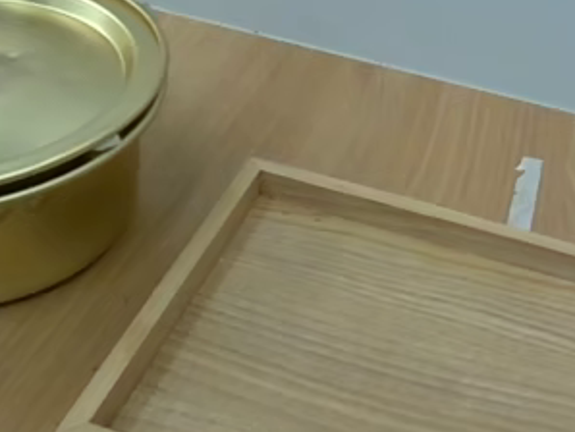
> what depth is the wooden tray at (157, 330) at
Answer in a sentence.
Measured from the camera, the wooden tray at (157, 330) is 28.6 cm away.
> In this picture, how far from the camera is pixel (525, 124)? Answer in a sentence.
The distance between the lens and pixel (525, 124) is 43.0 cm.
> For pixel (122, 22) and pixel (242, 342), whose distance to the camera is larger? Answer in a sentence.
Checking pixel (122, 22) against pixel (242, 342), the farther from the camera turns out to be pixel (122, 22).
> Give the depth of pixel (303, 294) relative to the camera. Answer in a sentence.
The estimated depth of pixel (303, 294) from the camera is 31.5 cm.
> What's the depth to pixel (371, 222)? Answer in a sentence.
The distance from the camera to pixel (371, 222) comes out to 34.5 cm.
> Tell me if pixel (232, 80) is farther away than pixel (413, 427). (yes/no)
Yes.
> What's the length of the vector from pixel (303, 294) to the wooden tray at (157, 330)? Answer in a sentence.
From pixel (303, 294) to the wooden tray at (157, 330) it is 6.3 cm.
